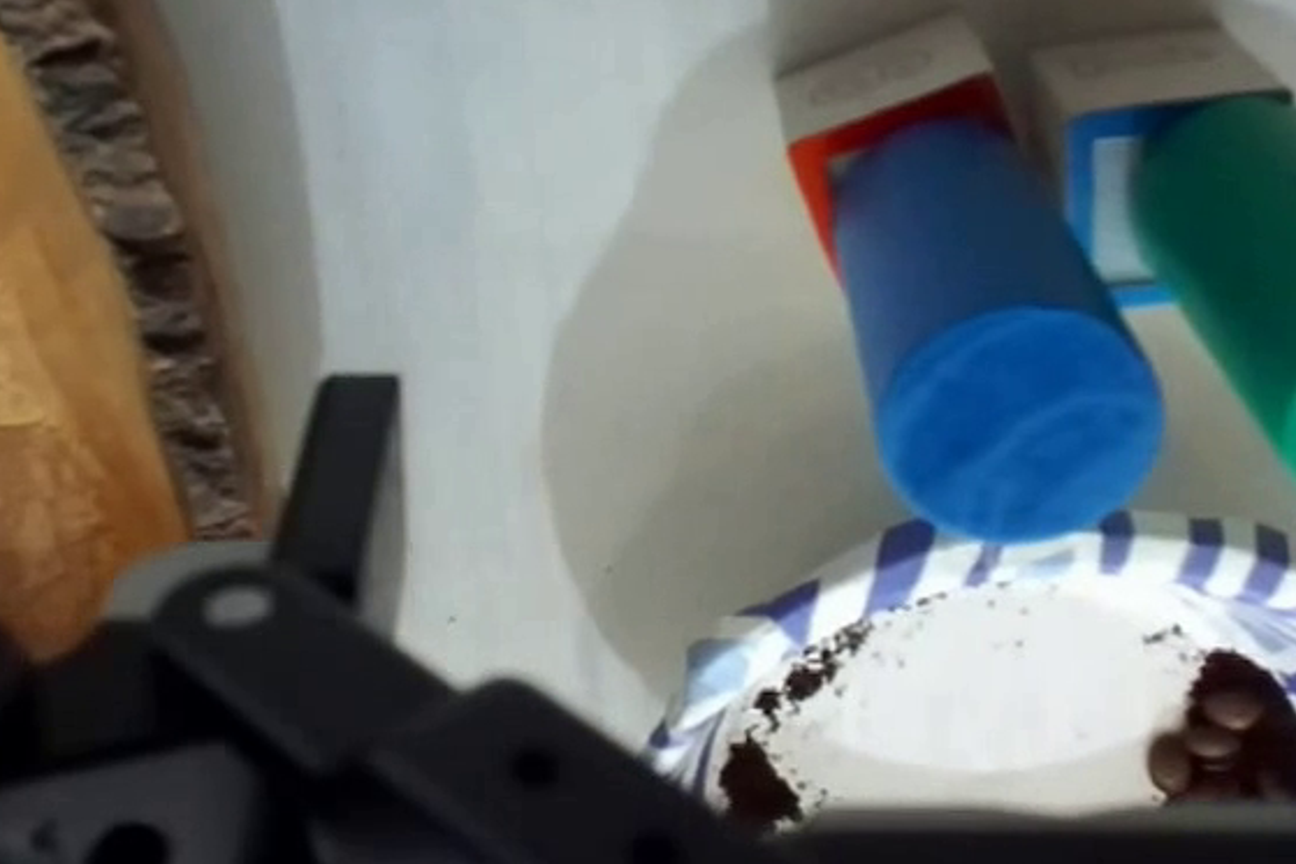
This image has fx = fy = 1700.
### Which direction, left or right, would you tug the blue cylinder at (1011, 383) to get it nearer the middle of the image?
left

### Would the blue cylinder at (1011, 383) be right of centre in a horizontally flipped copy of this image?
no

